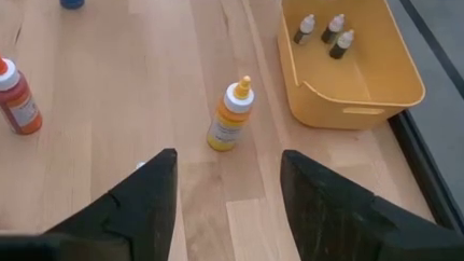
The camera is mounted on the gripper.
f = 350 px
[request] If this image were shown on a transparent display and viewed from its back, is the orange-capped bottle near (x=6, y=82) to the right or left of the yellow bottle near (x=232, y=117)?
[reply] right
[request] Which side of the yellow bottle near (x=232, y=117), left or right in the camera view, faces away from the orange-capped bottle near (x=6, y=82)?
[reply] right
